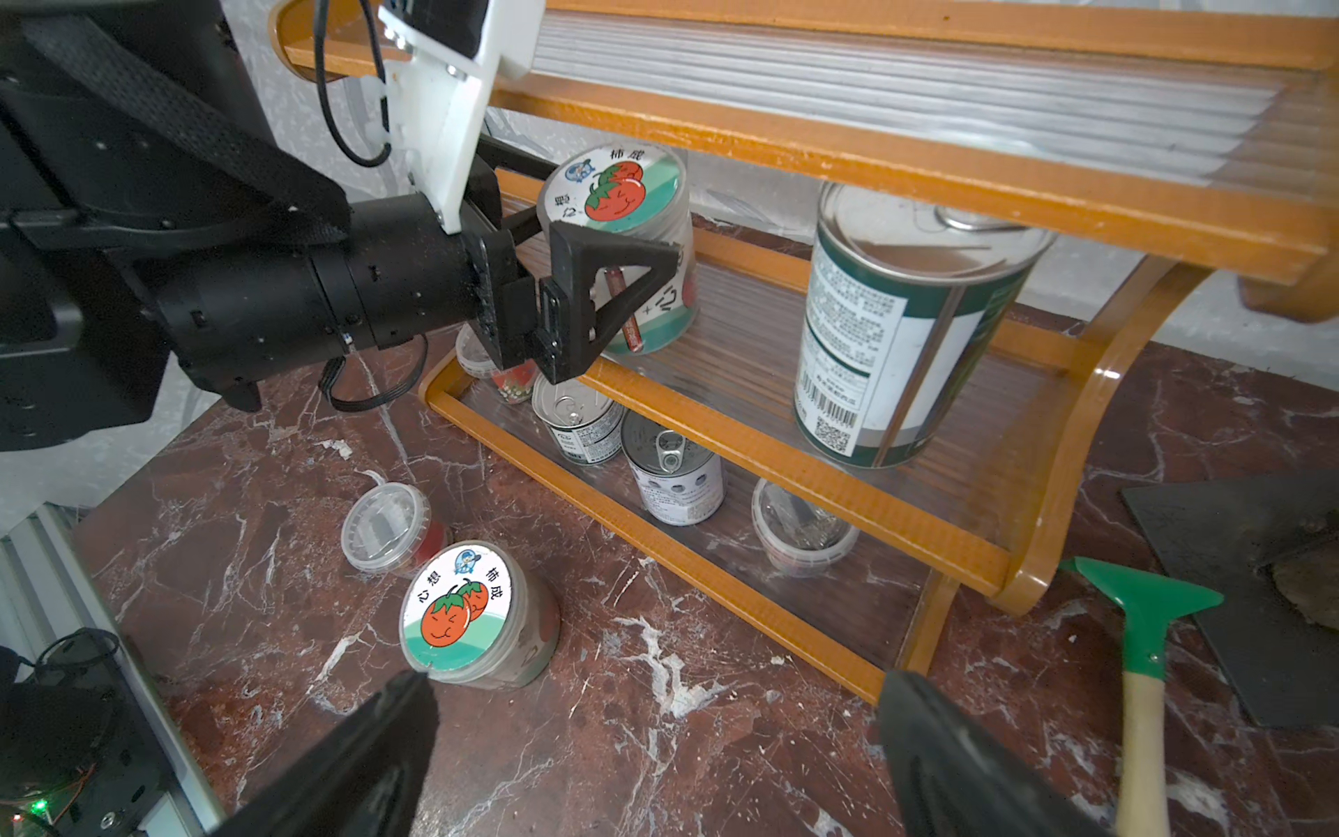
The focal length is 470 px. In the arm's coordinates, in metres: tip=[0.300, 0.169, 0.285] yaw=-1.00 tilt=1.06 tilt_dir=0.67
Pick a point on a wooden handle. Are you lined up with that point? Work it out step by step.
Wooden handle: pixel (1141, 812)
Going straight down, the gripper lands at: (725, 740)
Gap right in the picture ~ 0.226 m
Gap up in the picture ~ -0.031 m
Picture right, in the arm's axes = (cos(yaw), sin(yaw)) = (cos(-1.00), sin(-1.00)) = (0.540, -0.841)
Picture up, in the arm's axes = (-sin(yaw), cos(yaw)) = (0.841, 0.540)
Move = gap right * picture right + gap up * picture up = 0.226 * (0.540, -0.841) + (-0.031) * (0.841, 0.540) = (0.096, -0.207) m
New position = tip + move = (0.300, 0.169) + (0.096, -0.207) = (0.396, -0.038) m
Length of the move = sqrt(0.096**2 + (-0.207)**2) = 0.228 m
Lined up (within 0.02 m)? 0.228 >= 0.02, so no
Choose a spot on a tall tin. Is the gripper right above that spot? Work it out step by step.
Tall tin: pixel (918, 271)
Going straight down, the gripper lands at: (725, 740)
Gap right in the picture ~ 0.082 m
Gap up in the picture ~ 0.109 m
Picture right, in the arm's axes = (cos(yaw), sin(yaw)) = (cos(-1.00), sin(-1.00)) = (0.540, -0.841)
Picture up, in the arm's axes = (-sin(yaw), cos(yaw)) = (0.841, 0.540)
Move = gap right * picture right + gap up * picture up = 0.082 * (0.540, -0.841) + 0.109 * (0.841, 0.540) = (0.136, -0.010) m
New position = tip + move = (0.300, 0.169) + (0.136, -0.010) = (0.436, 0.159) m
Length of the move = sqrt(0.136**2 + (-0.010)**2) = 0.136 m
Lined up (within 0.02 m)? 0.136 >= 0.02, so no
